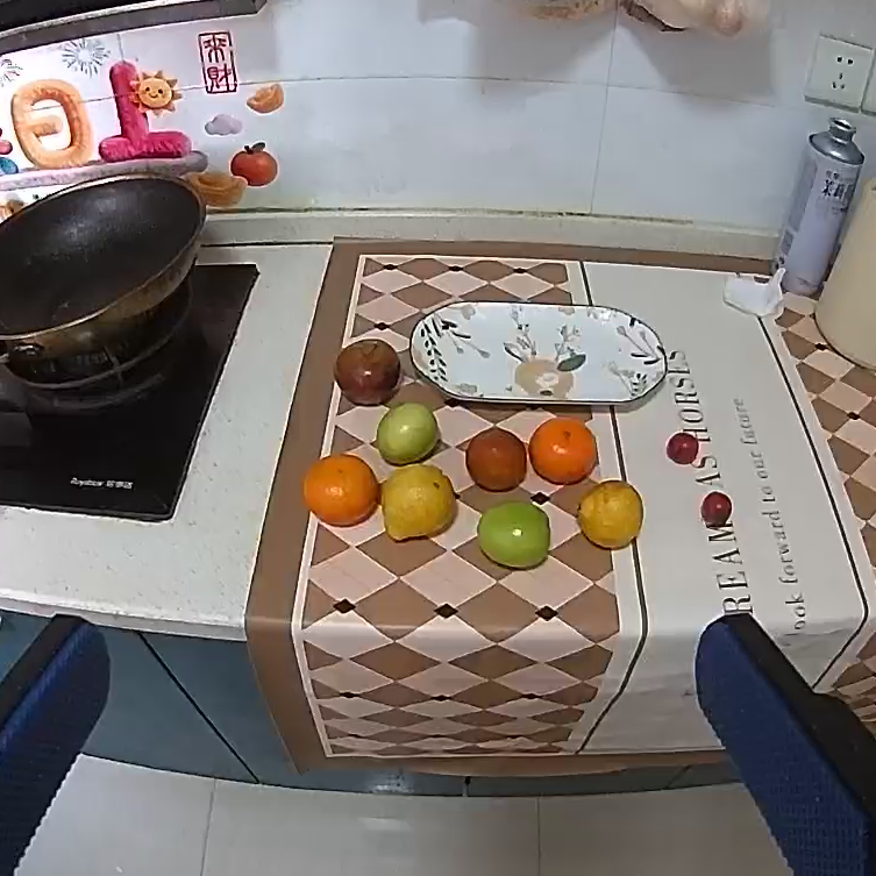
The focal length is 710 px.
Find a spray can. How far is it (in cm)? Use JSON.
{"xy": [824, 207], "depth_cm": 76.2}
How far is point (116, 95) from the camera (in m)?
0.807
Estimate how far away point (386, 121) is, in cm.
83.0
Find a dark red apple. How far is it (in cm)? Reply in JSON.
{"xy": [367, 370], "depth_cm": 69.7}
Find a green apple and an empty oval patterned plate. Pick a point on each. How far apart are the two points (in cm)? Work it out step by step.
Green apple: at (512, 534), depth ≈ 57.2 cm
Empty oval patterned plate: at (536, 351), depth ≈ 77.5 cm
Gap in the image plane ≈ 17.6 cm
Depth gap = 77.5 − 57.2 = 20.3 cm
Distance = √(gap in the image plane² + depth gap²) = √(17.6² + 20.3²) = 26.9 cm
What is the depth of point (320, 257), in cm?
92.1
